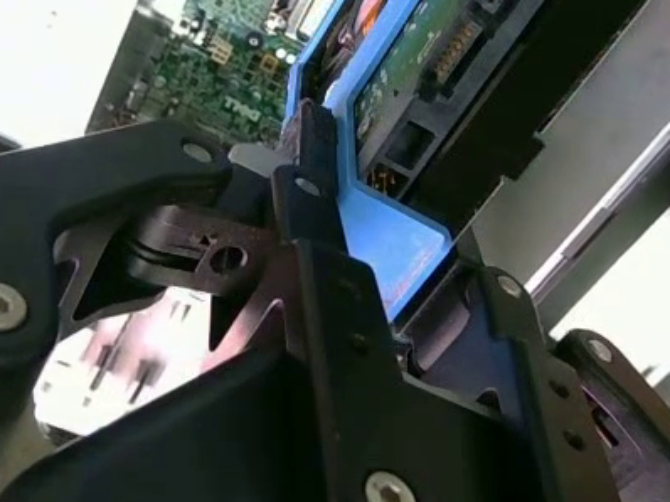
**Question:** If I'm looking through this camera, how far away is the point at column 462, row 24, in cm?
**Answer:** Approximately 12.3 centimetres.

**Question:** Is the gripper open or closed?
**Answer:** Mostly closed

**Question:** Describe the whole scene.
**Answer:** A black mechanical gripper with metal screws fills much of the foreground. Beyond it are electronic parts, including green circuit boards, a bright blue frame-like piece and black and grey housing. The areas at the edges are very bright and washed out.

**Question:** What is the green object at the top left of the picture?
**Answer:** It is a green circuit board with electronic components on it.

